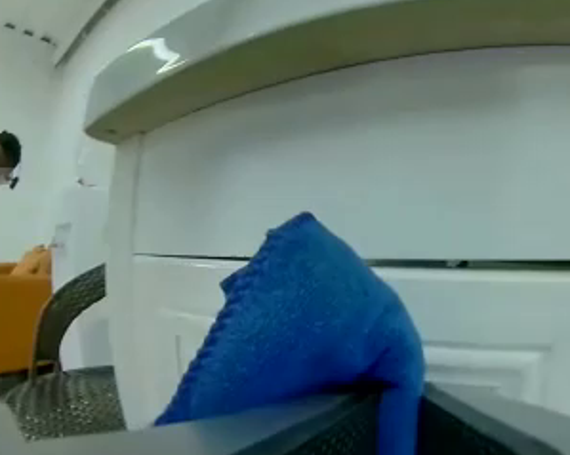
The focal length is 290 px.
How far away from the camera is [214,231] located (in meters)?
0.162

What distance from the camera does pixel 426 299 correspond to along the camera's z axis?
0.096 m

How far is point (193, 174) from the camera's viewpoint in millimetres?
177

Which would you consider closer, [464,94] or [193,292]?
[464,94]

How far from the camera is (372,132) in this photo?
0.368 ft

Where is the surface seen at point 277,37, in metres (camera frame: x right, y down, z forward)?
(-0.008, -0.081, 0.116)

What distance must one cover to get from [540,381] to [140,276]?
23.8cm

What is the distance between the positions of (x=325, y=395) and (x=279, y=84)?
0.467 feet

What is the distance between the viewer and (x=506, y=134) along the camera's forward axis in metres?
0.080

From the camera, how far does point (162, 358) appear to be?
0.190 m

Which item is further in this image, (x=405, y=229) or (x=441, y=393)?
(x=405, y=229)

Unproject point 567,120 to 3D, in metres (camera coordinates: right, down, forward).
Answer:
(0.097, -0.042, 0.066)

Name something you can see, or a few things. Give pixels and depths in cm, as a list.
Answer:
- cloth (313, 326): 9.7 cm
- panelled doors (551, 318): 6.7 cm

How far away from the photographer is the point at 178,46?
0.151m

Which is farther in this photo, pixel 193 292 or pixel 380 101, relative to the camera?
pixel 193 292

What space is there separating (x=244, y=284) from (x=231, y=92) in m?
0.109

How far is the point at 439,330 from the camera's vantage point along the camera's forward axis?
0.092 m

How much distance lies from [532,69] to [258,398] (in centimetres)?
15.8
